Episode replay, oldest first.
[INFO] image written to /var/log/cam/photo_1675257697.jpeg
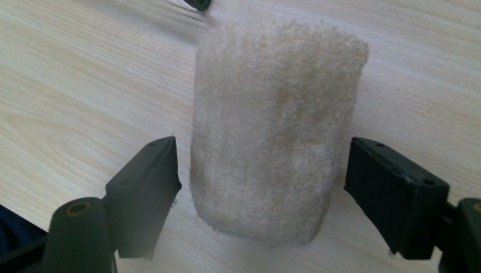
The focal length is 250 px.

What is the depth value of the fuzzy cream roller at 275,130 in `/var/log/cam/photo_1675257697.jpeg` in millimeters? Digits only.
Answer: 88
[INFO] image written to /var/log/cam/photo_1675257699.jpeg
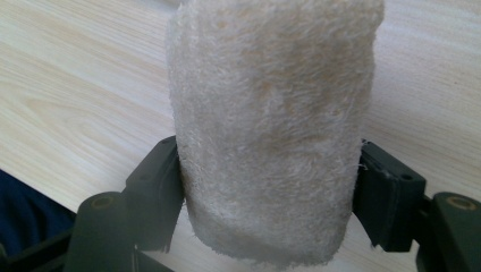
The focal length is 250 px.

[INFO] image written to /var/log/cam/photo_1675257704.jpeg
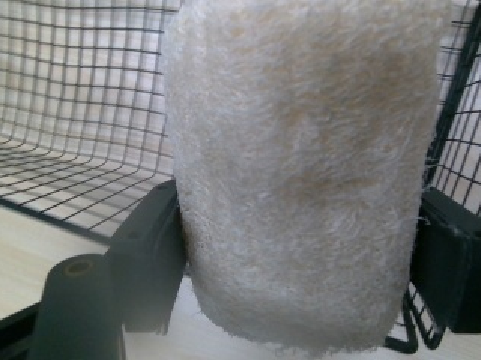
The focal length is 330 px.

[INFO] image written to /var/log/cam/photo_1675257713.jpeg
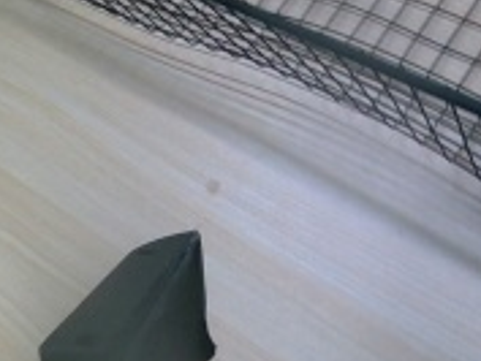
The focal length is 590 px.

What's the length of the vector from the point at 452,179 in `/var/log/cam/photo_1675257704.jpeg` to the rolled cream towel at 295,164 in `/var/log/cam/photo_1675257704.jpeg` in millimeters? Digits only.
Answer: 149
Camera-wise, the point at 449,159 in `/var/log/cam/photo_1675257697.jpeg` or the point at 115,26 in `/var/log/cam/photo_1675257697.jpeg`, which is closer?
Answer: point at 449,159 in `/var/log/cam/photo_1675257697.jpeg`
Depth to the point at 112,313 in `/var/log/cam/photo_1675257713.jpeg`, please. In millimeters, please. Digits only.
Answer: 77
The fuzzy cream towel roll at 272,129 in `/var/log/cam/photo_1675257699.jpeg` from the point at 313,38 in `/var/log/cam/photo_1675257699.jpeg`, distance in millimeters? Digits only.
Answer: 22
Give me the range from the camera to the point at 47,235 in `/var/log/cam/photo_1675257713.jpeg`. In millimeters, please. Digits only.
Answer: 279
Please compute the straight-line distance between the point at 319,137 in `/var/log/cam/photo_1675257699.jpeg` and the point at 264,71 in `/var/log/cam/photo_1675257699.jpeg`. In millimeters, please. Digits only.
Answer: 22
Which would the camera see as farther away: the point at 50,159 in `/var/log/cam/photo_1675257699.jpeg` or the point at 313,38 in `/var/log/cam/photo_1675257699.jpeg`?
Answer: point at 50,159 in `/var/log/cam/photo_1675257699.jpeg`
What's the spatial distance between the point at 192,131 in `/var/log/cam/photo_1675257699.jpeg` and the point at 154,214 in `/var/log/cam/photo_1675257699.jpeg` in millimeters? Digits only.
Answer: 26
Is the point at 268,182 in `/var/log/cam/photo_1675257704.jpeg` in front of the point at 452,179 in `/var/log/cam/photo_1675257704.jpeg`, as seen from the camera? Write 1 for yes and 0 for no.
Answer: 1
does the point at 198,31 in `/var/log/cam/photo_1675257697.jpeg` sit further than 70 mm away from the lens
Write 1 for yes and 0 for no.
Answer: 1
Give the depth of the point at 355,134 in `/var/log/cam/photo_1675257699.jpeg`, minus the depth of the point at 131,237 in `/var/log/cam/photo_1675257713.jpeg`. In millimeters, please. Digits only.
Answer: -192
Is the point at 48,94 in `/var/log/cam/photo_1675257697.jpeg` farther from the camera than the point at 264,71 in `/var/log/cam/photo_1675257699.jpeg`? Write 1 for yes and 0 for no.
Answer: 1
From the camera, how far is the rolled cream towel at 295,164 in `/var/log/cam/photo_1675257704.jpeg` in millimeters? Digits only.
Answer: 60
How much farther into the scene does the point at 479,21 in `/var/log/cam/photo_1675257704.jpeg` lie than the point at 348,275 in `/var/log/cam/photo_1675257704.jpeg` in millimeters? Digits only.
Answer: 82
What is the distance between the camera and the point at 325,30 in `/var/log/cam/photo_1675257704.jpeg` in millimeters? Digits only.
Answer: 51
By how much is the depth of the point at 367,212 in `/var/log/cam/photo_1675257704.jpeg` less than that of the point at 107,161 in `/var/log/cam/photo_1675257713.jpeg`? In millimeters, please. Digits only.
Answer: 215
